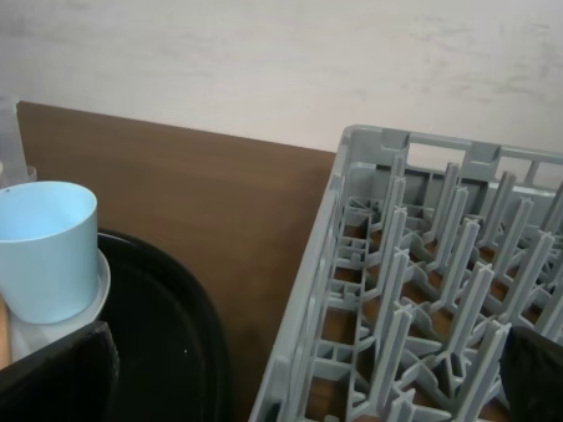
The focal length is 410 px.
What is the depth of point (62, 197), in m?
0.298
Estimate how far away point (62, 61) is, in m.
0.672
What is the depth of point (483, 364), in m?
0.219
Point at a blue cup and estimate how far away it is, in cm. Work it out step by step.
Pixel: (29, 224)
Edge pixels: (28, 183), (31, 321)
Apparent span = √((31 − 28)² + (321 − 183)²) = 138 px
Physical span ≈ 9.7 cm
Depth = focal length × physical span / apparent span = 410 × 9.7 / 138 = 28.8 cm
